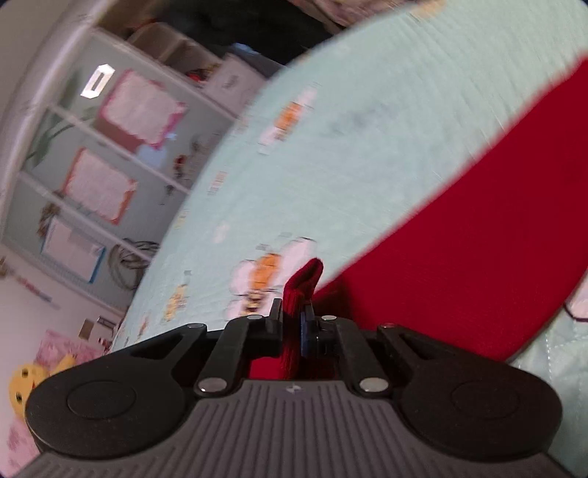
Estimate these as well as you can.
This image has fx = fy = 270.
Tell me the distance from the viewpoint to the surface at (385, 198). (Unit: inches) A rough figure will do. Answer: 8
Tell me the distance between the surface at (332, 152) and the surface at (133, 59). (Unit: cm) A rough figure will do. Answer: 219
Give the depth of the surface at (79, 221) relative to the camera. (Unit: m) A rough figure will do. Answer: 1.80
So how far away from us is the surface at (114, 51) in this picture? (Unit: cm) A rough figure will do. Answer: 140
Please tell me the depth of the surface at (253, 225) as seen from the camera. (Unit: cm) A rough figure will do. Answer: 38
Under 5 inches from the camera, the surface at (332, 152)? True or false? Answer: false
